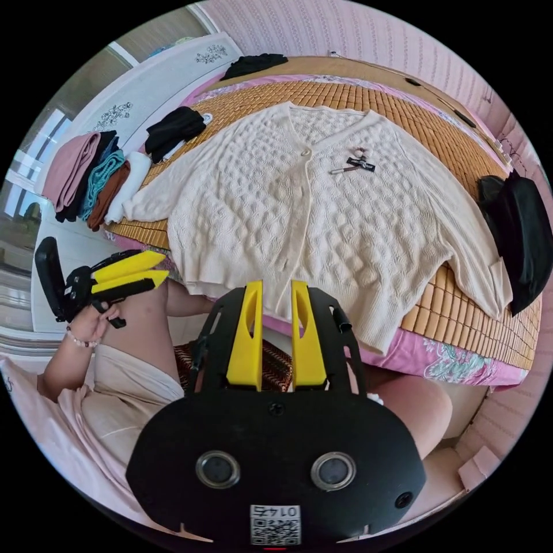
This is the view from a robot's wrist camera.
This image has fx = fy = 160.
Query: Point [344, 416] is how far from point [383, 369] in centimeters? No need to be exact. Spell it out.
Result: twenty-seven centimetres
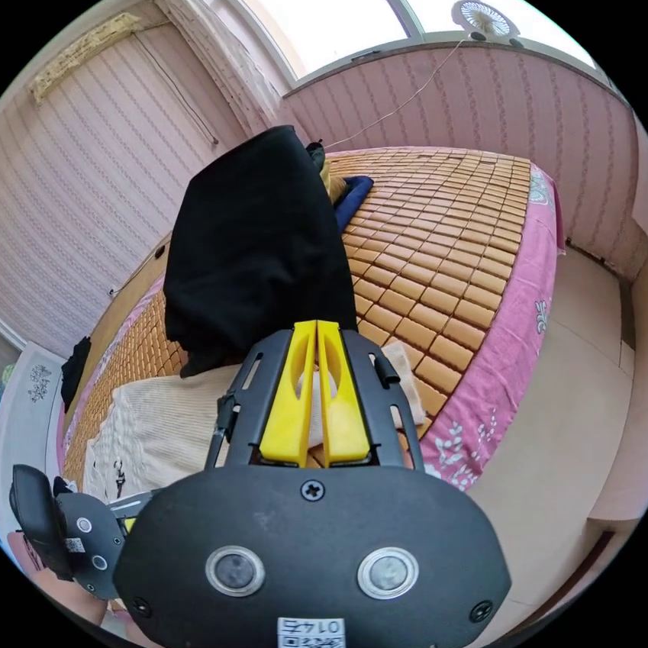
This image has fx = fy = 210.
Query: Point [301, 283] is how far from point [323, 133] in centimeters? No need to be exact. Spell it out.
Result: one hundred forty-four centimetres
